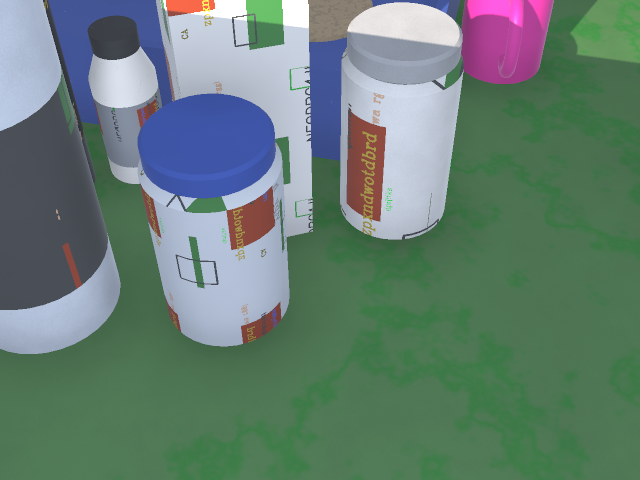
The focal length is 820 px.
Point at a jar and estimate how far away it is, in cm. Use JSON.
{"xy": [398, 118], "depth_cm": 45.4}
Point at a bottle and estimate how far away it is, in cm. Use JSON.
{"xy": [121, 91], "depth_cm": 51.6}
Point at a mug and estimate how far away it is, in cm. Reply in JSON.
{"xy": [493, 36], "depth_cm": 62.2}
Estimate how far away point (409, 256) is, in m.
0.521
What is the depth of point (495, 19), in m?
0.612
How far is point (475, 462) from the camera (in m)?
0.421
